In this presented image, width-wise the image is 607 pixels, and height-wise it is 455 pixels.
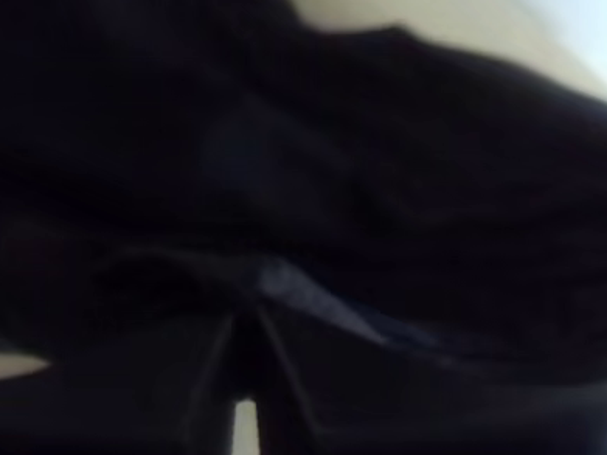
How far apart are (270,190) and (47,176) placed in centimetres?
9.9

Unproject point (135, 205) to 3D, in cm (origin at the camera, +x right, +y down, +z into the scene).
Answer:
(-6.9, -0.8, 21.5)

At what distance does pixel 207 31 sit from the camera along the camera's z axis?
0.258 m

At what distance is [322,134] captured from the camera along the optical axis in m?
0.256

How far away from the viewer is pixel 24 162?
0.188m

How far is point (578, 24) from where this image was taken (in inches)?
30.94

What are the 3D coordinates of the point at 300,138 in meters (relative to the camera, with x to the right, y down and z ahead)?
(-0.001, -0.042, 0.253)

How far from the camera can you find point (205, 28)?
258 millimetres

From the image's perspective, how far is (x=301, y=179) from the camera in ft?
0.812

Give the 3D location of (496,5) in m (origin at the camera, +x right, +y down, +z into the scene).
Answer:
(0.224, -0.243, 0.541)

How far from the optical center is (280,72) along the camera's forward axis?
0.858 feet

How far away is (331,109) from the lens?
258mm

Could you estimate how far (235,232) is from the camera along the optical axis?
0.765 ft
